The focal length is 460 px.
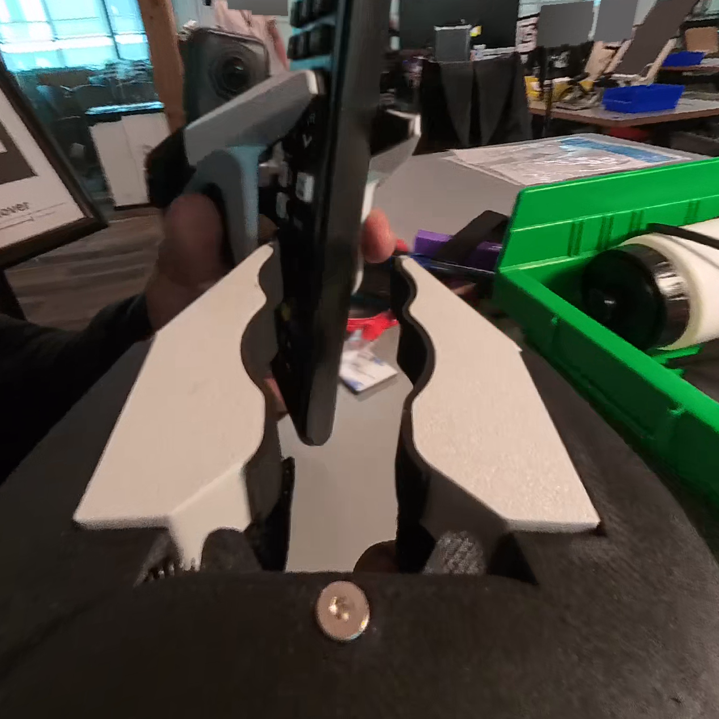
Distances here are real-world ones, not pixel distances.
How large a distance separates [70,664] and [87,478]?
26 millimetres

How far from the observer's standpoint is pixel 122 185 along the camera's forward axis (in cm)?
353.8

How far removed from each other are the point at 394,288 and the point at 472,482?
6.4 cm

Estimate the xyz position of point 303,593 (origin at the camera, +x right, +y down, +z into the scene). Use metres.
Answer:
(-0.007, 0.026, 0.057)

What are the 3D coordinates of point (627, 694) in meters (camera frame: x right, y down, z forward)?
(0.026, 0.032, 0.052)

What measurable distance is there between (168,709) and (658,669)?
50 mm

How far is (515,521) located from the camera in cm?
6.9

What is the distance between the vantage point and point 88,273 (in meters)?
2.545

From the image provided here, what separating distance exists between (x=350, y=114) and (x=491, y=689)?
4.31 inches

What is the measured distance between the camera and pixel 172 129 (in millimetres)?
2576

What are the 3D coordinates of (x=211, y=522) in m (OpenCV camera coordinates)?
(-0.021, 0.022, 0.069)

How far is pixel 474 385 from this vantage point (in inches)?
3.50

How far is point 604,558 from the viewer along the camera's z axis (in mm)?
66

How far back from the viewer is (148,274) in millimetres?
2498

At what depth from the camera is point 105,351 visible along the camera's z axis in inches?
11.26

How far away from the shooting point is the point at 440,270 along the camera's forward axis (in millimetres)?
355
